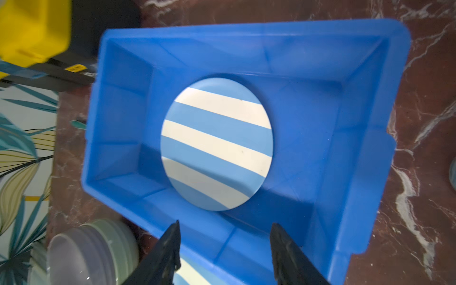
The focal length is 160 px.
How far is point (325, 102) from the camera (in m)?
0.213
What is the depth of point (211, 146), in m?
0.265
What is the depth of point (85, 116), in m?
0.439
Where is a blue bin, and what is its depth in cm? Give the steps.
Position in the image: (320, 71)
Edges: (86, 149), (393, 152)
Span in the image = √((393 - 86)² + (152 - 149)²) = 307 px
Real span ≈ 37.9 cm
Depth = focal length · real span / span in the image = 160 · 37.9 / 307 = 19.8 cm
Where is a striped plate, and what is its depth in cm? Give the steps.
Position in the image: (217, 133)
Edges: (216, 78), (216, 210)
Span in the image = 210 - 78 = 132 px
Real span ≈ 19.8 cm
Depth = focal length · real span / span in the image = 160 · 19.8 / 132 = 24.0 cm
